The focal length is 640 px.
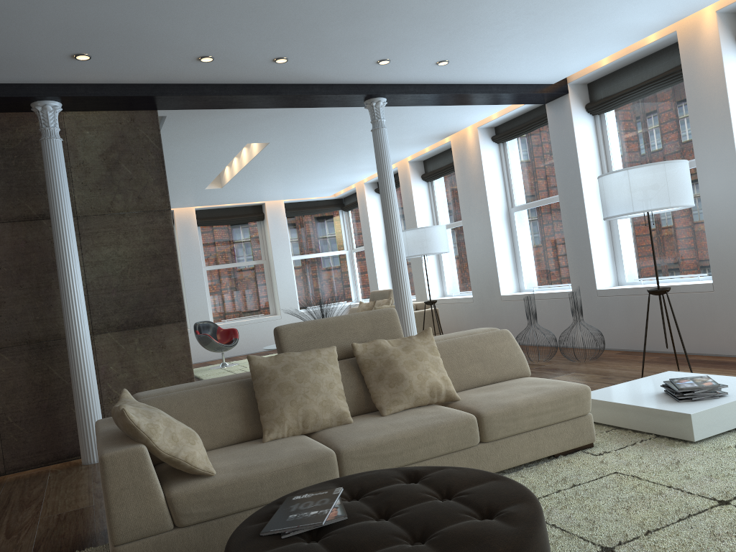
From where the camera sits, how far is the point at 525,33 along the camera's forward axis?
5331 millimetres

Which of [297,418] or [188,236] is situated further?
[188,236]

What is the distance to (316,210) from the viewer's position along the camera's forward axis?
1370cm

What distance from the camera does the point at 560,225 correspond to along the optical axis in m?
8.00

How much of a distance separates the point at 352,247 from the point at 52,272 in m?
9.09

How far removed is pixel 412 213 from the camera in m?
10.7

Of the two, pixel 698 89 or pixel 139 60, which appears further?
pixel 698 89

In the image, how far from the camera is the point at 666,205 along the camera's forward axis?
4917mm

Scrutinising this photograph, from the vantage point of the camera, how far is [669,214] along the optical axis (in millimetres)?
6518

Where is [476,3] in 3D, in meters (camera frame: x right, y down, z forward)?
(0.78, -1.96, 4.58)

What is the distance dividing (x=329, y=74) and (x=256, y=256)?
7.99 metres

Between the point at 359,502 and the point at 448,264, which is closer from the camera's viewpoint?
the point at 359,502

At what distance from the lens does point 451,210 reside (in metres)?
10.3

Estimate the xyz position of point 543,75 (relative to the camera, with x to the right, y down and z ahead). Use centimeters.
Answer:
(183, -209, 664)

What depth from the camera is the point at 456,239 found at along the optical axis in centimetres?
1020

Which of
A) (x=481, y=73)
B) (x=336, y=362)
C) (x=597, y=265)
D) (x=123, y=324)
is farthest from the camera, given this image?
(x=597, y=265)

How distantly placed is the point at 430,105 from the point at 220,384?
14.4 ft

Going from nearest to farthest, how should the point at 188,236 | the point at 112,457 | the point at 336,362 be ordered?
the point at 112,457 → the point at 336,362 → the point at 188,236

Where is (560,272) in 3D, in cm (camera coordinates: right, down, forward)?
(244, -5, 810)

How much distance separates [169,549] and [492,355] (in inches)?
87.3

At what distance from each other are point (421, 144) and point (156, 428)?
727cm

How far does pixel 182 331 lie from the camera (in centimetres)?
568

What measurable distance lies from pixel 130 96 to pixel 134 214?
1.00m
